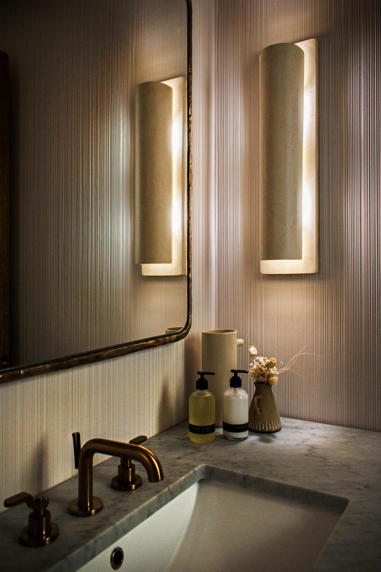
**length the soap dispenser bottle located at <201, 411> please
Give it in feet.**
0.6

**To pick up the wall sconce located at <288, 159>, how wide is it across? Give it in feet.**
0.5

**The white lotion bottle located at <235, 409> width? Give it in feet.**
0.2

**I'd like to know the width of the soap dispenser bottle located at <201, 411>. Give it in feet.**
0.2

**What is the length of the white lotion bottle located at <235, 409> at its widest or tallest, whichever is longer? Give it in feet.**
0.6

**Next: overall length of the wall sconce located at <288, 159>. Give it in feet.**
2.0

